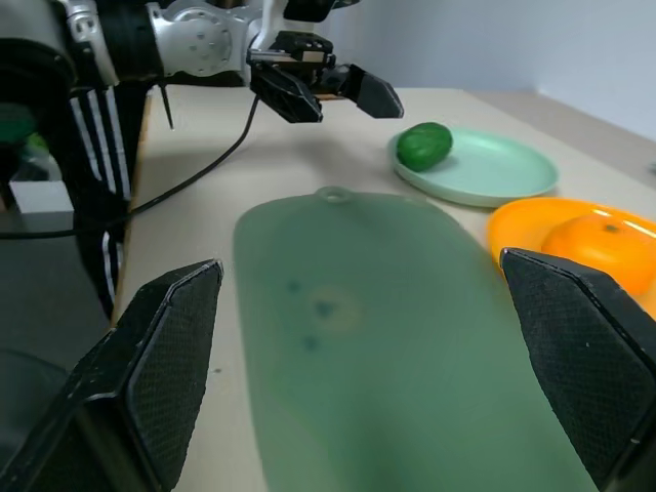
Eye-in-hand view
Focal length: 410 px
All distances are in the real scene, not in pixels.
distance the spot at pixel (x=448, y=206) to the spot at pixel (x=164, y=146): 13.5 in
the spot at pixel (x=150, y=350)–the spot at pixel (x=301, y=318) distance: 8.3 in
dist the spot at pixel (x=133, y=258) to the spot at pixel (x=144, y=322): 10.7 in
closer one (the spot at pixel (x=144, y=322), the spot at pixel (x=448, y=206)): The spot at pixel (x=144, y=322)
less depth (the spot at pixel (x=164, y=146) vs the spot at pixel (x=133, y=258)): The spot at pixel (x=133, y=258)
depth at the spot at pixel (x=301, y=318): 10.7 in
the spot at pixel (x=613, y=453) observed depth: 2.5 in
